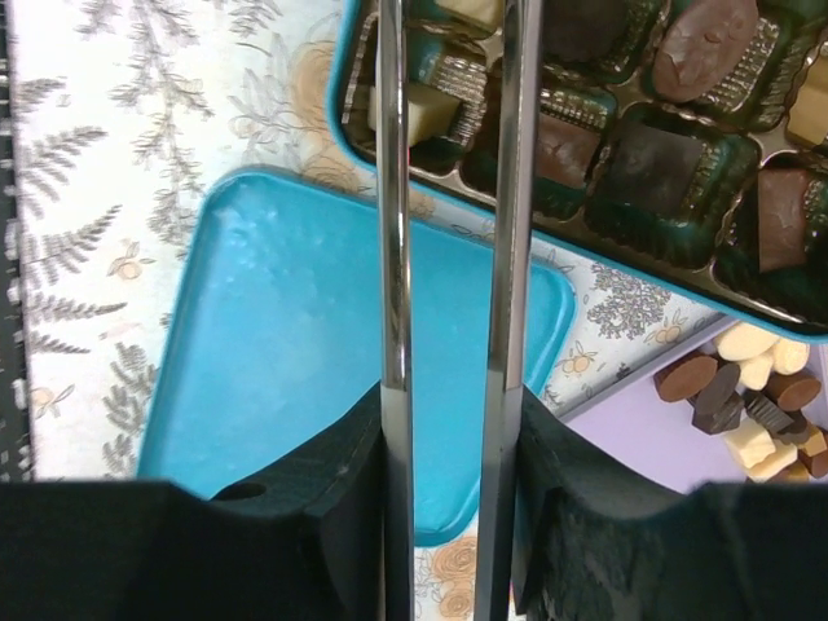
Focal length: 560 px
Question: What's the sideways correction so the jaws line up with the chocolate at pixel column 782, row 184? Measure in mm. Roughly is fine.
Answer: Roughly 102 millimetres to the right.

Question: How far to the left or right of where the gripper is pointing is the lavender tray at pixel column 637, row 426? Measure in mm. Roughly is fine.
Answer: 115 millimetres to the right, more or less.

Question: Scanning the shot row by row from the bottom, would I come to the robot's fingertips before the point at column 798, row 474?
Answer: No.

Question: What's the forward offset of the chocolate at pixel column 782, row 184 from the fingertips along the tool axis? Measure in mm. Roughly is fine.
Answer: Looks like 60 millimetres.

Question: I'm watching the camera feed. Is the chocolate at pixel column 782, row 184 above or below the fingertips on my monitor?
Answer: The chocolate at pixel column 782, row 184 appears above the fingertips in the photo.

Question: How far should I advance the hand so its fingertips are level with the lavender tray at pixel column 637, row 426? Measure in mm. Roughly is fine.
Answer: That'd be 90 millimetres.

